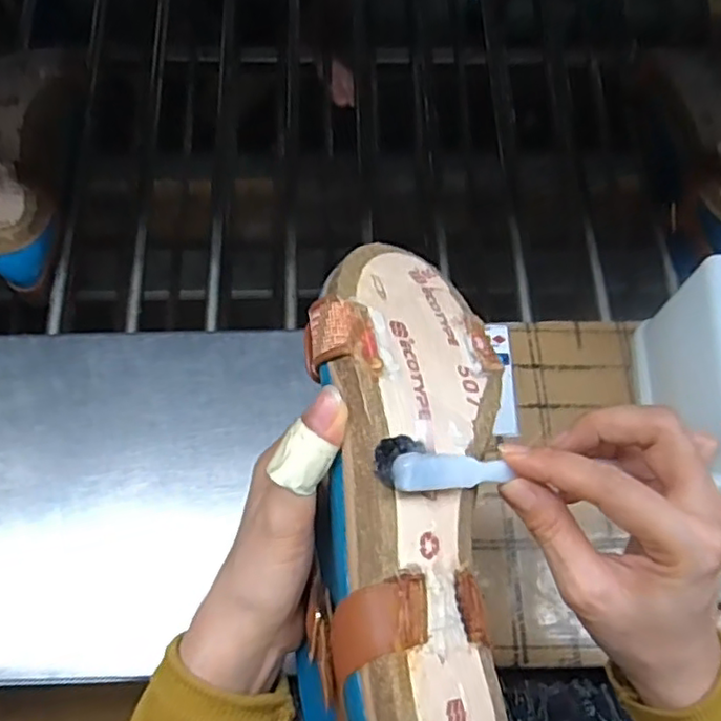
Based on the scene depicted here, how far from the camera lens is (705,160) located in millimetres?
565

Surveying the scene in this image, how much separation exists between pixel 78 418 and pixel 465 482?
31.5 cm

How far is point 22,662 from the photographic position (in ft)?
1.31

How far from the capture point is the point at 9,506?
17.14 inches

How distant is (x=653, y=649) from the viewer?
0.26 metres

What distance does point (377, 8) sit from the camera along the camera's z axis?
1.10 m

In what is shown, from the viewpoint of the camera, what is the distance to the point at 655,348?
46.4 cm

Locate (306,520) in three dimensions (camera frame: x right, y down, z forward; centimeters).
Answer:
(-2.1, 6.4, 26.4)

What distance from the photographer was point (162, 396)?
0.47m

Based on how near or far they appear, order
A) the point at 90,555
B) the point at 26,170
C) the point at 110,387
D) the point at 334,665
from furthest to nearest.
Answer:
the point at 26,170 > the point at 110,387 > the point at 90,555 > the point at 334,665

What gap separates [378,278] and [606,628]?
0.577 feet

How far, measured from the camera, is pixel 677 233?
0.59 meters

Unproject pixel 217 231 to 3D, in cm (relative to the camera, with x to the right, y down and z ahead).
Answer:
(-12.3, -10.9, 58.9)

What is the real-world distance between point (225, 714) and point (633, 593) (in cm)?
17.3

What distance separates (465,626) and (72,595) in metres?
0.28

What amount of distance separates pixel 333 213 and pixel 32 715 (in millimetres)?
949

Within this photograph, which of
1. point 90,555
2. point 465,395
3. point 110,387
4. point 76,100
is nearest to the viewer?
point 465,395

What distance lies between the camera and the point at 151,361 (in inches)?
19.01

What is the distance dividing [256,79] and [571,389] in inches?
33.49

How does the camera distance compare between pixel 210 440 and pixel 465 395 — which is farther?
pixel 210 440

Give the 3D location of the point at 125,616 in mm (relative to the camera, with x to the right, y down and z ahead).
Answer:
(-150, 163, 416)

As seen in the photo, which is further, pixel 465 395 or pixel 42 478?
pixel 42 478
